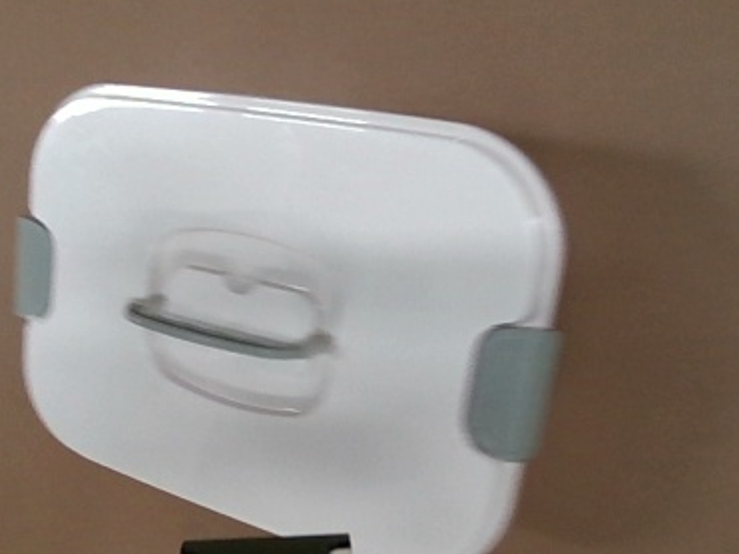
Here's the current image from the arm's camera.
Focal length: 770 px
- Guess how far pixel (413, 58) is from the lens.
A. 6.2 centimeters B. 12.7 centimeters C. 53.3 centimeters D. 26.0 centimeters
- C.
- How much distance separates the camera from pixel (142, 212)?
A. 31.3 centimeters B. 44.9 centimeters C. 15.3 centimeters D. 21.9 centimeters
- B.
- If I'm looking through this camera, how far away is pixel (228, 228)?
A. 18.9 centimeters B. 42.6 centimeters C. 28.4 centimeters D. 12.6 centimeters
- B.
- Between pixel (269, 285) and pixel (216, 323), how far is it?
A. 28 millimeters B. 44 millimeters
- B.
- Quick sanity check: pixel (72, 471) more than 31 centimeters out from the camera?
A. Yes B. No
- A.
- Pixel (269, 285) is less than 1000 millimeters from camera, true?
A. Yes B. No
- A.
